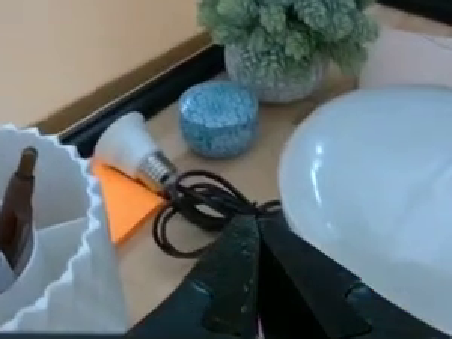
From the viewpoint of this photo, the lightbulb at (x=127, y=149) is 13.7 inches away.
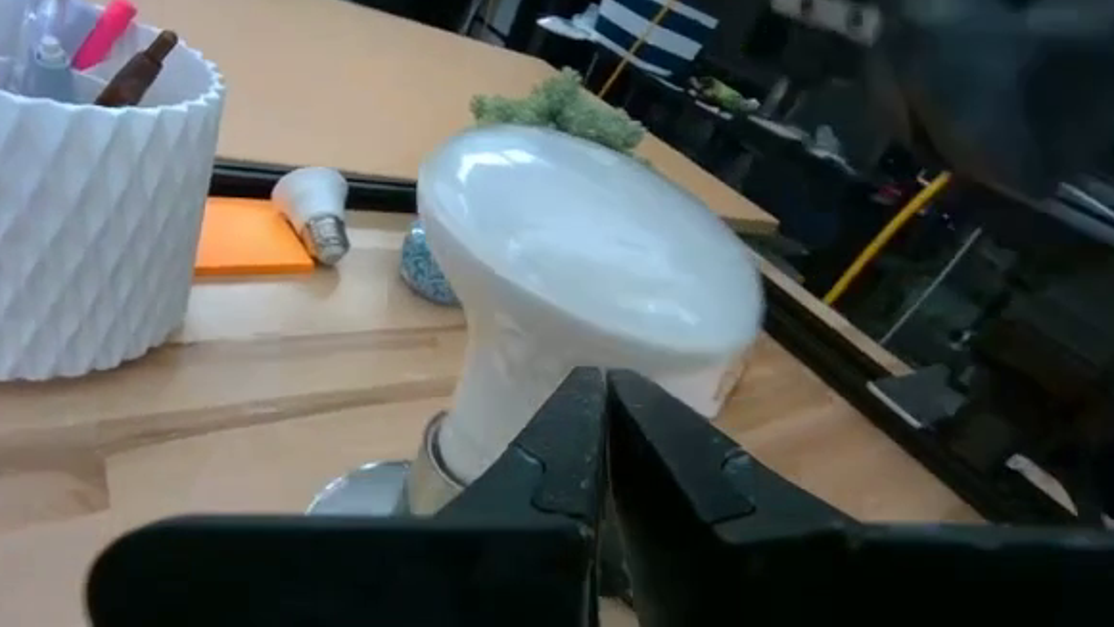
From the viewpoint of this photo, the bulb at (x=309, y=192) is 15.4 inches away.
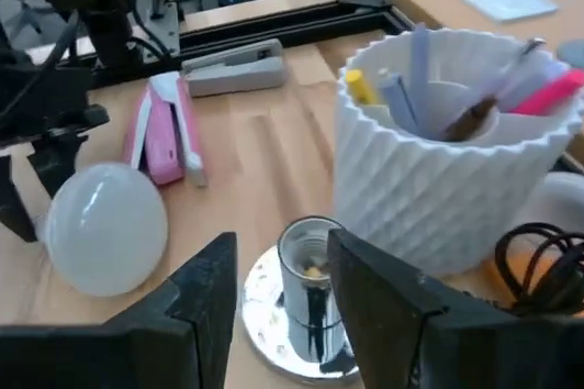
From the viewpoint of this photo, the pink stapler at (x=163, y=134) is 13.7 inches away.
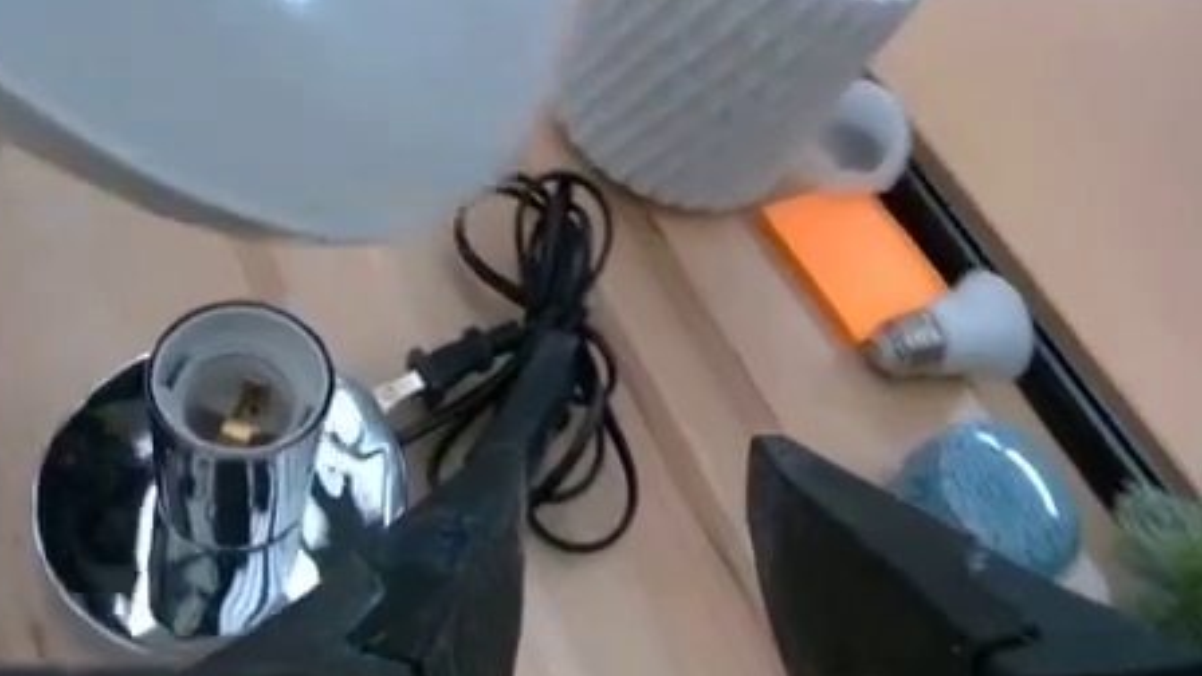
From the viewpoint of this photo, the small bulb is 14.3 inches away.
